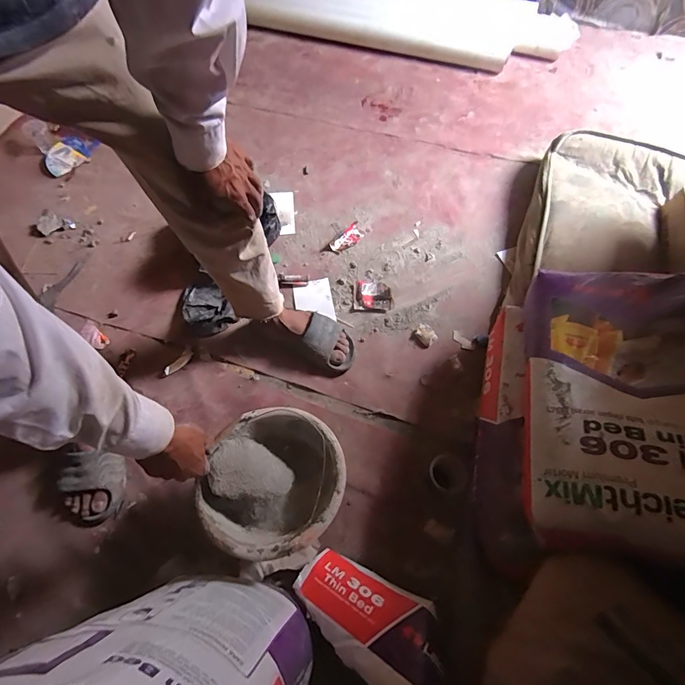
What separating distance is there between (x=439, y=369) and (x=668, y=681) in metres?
0.617

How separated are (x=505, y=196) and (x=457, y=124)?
42.2 cm

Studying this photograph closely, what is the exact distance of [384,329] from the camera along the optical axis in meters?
1.004

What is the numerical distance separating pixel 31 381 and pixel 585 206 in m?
1.275

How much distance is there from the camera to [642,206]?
114.8cm

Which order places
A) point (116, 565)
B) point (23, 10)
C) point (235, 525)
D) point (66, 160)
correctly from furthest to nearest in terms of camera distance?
point (66, 160) → point (116, 565) → point (235, 525) → point (23, 10)

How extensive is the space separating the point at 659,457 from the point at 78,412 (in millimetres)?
752

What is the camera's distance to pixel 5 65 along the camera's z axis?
377 mm

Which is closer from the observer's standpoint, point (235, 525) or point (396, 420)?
point (235, 525)

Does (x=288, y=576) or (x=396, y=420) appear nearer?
(x=288, y=576)

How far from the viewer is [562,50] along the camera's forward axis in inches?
67.41

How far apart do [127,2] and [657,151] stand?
1.468 metres

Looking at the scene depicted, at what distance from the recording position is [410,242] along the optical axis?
45.06 inches

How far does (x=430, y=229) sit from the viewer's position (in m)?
1.184

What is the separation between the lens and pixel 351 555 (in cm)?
74.8

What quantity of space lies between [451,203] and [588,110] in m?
0.864

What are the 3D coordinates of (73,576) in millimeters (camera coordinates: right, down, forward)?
(-545, 474, 769)

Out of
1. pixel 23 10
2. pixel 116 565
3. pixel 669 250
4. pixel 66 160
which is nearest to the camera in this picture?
pixel 23 10

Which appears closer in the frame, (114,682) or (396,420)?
(114,682)

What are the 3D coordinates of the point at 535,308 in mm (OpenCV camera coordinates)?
(406, -71, 798)

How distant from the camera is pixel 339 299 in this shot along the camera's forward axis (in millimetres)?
1048

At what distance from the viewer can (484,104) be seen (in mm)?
1511

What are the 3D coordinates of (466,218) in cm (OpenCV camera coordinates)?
(39.5, -39.7, 121.1)
